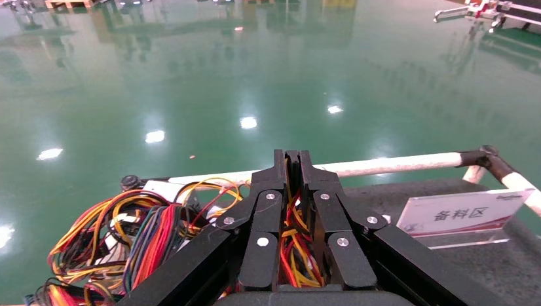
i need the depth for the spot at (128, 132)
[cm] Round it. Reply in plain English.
The camera sees the spot at (128, 132) at a depth of 220 cm.

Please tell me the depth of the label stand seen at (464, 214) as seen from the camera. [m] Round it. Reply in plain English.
From the viewpoint of this photo, the label stand seen at (464, 214) is 0.46 m away.

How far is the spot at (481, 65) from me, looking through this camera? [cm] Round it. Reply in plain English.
Looking through the camera, the spot at (481, 65) is about 325 cm away.

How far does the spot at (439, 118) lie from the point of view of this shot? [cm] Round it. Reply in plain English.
The estimated depth of the spot at (439, 118) from the camera is 239 cm.

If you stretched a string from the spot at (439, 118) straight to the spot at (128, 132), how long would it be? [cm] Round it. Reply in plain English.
The distance separating the spot at (439, 118) and the spot at (128, 132) is roughly 253 cm.

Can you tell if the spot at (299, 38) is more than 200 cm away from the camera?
Yes.

